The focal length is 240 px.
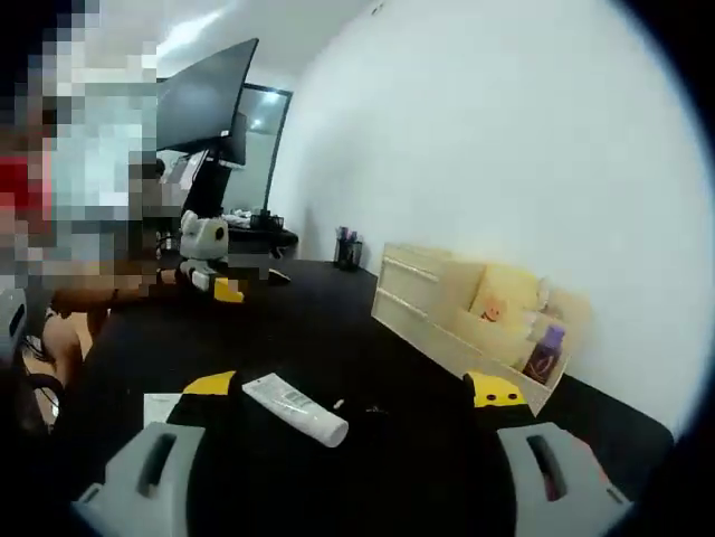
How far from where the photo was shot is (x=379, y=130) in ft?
2.568

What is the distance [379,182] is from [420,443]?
0.766m

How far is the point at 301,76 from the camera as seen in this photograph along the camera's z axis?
1882 millimetres

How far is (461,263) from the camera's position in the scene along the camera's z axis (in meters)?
0.341

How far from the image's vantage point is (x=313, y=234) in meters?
1.261

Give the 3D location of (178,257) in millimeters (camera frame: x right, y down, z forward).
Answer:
(-508, -29, 536)

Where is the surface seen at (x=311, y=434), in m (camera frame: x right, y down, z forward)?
(-0.036, 0.135, 0.155)

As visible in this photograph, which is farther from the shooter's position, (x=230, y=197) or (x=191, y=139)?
(x=230, y=197)

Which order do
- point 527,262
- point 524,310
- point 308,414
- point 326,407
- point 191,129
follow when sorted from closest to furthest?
point 308,414
point 326,407
point 524,310
point 527,262
point 191,129

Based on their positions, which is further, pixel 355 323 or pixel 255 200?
pixel 255 200

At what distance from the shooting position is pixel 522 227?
0.380 metres

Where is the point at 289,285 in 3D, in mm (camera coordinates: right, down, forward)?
(-155, 42, 539)

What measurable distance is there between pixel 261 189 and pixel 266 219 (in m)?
1.147

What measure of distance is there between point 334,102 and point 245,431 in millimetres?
1472

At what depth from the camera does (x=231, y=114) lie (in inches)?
19.37

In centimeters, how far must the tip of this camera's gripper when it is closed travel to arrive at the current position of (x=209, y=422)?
9.4

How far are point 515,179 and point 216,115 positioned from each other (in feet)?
2.629

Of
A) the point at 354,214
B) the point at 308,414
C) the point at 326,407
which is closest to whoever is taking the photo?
the point at 308,414

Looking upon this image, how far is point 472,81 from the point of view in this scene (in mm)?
429

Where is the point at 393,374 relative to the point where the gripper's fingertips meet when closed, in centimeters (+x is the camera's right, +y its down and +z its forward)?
(3.7, 8.0, 15.0)

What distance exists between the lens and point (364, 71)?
877mm

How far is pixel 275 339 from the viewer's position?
0.307 m

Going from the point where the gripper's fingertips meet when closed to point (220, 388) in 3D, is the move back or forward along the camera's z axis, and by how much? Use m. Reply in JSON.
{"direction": "back", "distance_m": 0.050}

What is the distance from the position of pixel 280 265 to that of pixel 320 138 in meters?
0.958

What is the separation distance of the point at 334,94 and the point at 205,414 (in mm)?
1538

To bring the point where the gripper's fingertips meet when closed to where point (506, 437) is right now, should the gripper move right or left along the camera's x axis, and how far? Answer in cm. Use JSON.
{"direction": "right", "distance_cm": 3.8}

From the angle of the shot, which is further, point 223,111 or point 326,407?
point 223,111
